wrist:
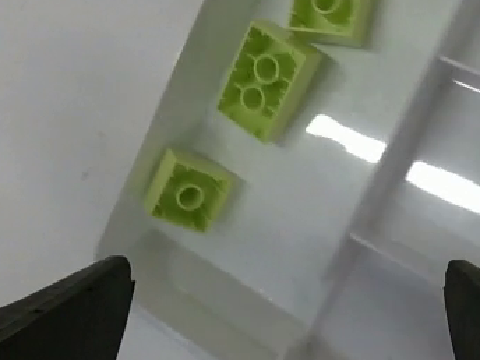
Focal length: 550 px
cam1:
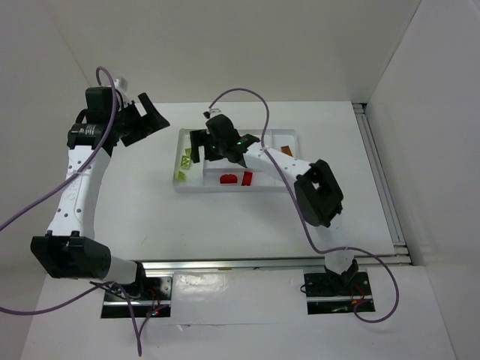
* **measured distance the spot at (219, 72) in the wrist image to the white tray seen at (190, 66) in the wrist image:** 0.024 m
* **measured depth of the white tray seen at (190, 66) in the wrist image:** 0.259 m
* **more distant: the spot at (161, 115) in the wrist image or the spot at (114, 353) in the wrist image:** The spot at (161, 115) in the wrist image
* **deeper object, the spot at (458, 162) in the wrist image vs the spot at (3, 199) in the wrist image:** The spot at (3, 199) in the wrist image
